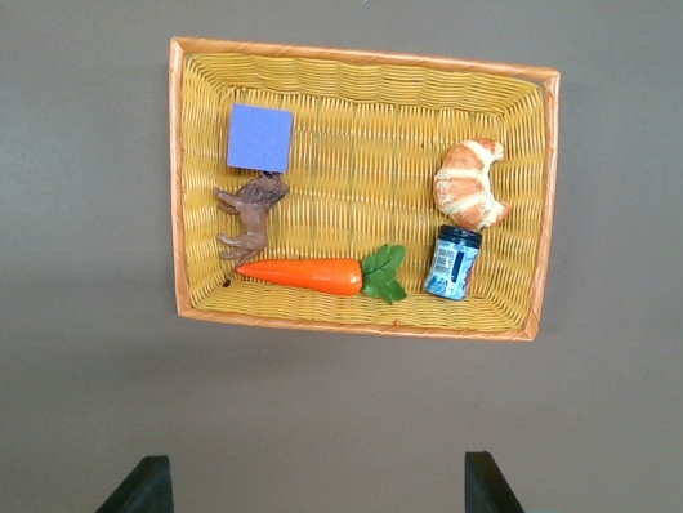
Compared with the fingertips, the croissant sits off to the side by 13.1 centimetres right.
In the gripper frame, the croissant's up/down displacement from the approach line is 10.4 centimetres up.
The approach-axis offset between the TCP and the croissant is 38.0 centimetres.
